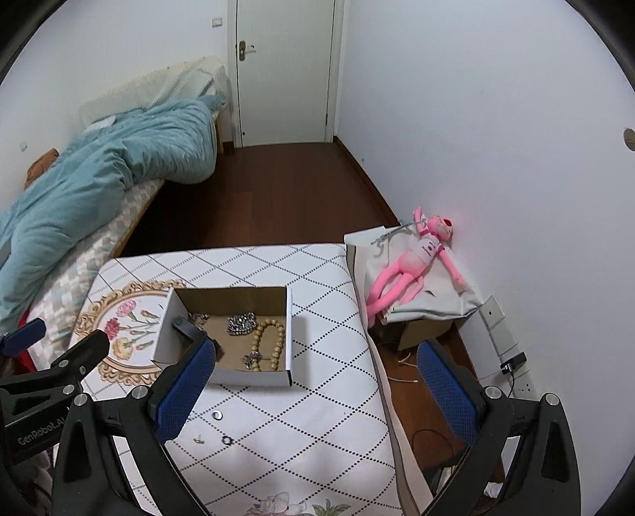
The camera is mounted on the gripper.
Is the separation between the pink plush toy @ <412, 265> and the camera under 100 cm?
Yep.
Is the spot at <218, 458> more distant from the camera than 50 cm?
Nope.
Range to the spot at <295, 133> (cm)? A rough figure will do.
203 cm.
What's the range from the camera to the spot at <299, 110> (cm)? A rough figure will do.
185 cm.
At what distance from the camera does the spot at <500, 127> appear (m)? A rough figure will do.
0.43 m.
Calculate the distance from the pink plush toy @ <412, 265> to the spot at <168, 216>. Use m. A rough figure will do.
1.34 m.
